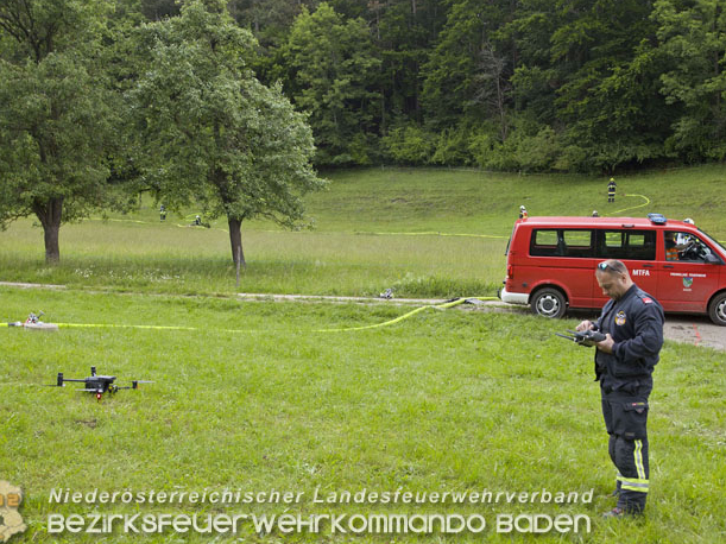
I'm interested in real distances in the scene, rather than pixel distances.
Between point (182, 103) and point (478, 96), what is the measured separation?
4712 centimetres

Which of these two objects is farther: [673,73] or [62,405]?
[673,73]

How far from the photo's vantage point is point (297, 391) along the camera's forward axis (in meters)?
7.87

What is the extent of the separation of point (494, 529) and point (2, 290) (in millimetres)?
15597

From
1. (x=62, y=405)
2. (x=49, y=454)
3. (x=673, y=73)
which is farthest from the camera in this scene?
(x=673, y=73)

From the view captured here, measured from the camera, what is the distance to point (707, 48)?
46329 mm

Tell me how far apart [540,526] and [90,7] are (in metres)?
22.9

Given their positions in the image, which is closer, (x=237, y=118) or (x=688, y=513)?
(x=688, y=513)

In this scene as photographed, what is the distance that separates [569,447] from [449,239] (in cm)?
2623

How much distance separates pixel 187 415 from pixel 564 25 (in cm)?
5854

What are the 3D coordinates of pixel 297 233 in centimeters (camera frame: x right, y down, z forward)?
(-412, -244, 3908)

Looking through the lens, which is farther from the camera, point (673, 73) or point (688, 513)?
point (673, 73)

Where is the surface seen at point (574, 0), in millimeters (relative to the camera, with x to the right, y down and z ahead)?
(19245, -24707, 55790)

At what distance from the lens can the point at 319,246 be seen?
2987cm

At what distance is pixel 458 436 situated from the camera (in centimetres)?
649

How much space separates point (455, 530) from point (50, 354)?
6.96 m

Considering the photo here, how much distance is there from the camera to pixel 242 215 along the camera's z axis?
2122cm

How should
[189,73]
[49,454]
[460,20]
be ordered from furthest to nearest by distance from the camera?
[460,20] → [189,73] → [49,454]

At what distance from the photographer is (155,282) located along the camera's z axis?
58.9 ft

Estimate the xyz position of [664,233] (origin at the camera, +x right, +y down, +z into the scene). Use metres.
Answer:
(6.29, -0.81, 12.83)

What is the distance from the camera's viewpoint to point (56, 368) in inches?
335

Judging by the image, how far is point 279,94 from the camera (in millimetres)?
23907

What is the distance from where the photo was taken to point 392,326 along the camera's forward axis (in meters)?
12.9
